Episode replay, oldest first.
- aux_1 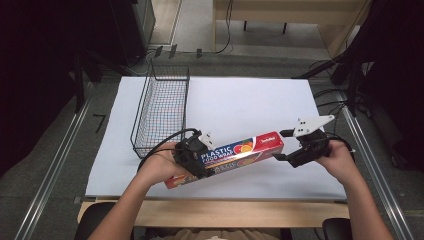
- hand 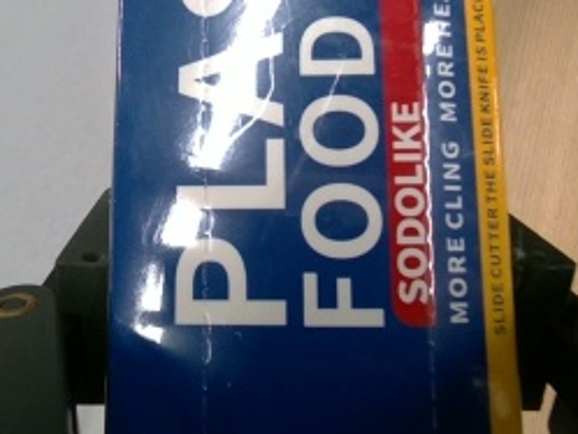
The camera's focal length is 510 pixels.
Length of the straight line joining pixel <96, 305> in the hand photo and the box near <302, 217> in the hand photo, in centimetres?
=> About 3.5 cm
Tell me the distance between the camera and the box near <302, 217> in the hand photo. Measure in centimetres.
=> About 7.4 cm
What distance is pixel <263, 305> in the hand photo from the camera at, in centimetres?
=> About 7.2 cm
